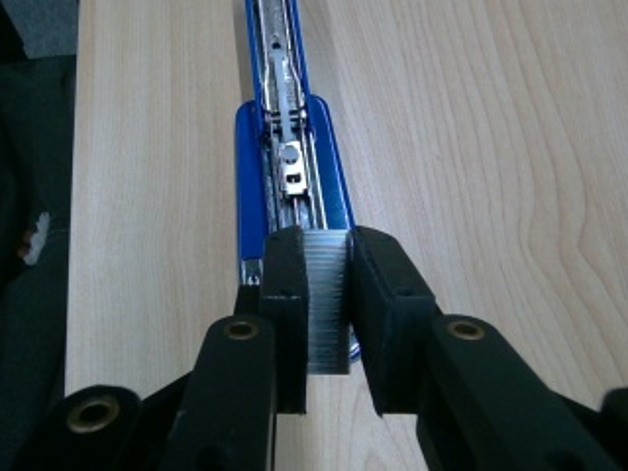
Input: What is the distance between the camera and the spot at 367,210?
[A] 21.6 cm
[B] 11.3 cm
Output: A
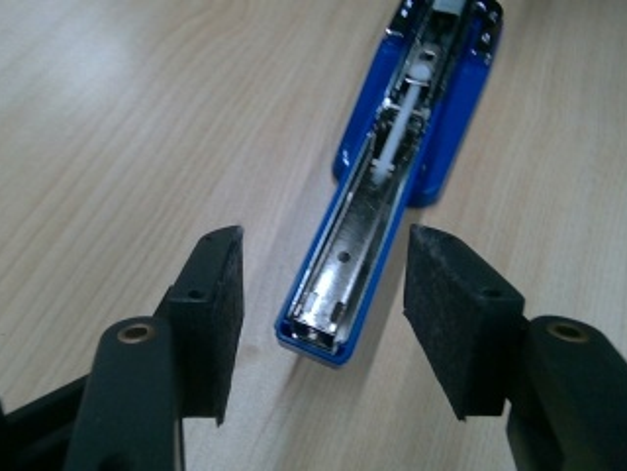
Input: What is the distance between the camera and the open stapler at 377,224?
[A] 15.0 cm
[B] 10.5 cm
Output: A
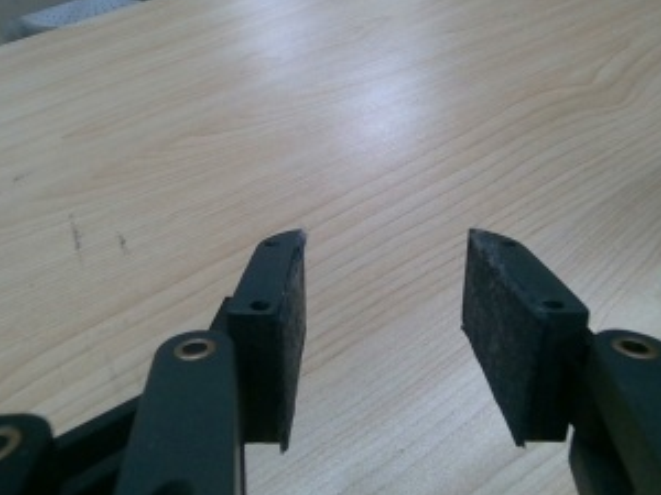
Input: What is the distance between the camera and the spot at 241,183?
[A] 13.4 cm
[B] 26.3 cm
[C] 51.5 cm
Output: B
